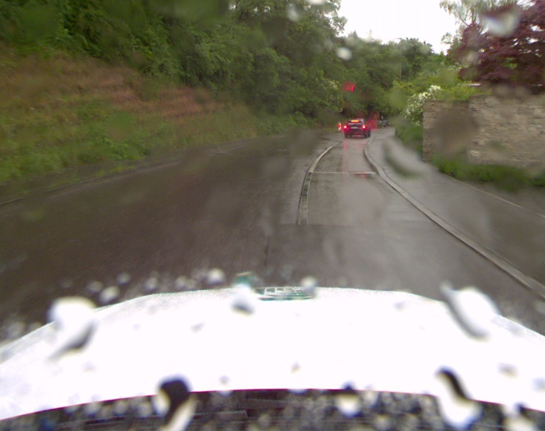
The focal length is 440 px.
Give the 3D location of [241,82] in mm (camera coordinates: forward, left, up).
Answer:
(32237, 2362, 9872)

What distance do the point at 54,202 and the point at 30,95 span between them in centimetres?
540

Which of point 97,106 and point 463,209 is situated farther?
point 97,106

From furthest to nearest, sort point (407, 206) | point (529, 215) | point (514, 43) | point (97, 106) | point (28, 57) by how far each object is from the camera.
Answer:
point (97, 106), point (28, 57), point (514, 43), point (407, 206), point (529, 215)

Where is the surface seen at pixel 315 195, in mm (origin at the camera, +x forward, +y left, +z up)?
(9191, -876, 445)

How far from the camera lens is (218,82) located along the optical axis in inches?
1109

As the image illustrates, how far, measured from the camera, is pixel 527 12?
9889 millimetres

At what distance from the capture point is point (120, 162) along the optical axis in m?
14.2

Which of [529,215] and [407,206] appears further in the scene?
[407,206]

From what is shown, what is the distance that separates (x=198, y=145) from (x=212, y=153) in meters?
2.70

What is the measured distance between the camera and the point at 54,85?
13.0m

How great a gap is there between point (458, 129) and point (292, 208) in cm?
935

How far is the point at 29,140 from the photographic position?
11126 mm

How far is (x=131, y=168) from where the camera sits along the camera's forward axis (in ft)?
42.0

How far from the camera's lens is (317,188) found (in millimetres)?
10049

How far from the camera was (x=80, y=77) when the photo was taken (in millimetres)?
15267

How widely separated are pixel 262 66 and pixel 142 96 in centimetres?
1677

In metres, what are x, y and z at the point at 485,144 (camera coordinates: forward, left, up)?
(10.85, -5.26, 1.75)

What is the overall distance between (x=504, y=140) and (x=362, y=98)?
5765 centimetres

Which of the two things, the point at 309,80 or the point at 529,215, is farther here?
the point at 309,80

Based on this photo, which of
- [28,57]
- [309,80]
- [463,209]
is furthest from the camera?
[309,80]

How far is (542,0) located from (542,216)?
6660mm

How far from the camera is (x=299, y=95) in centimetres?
4490
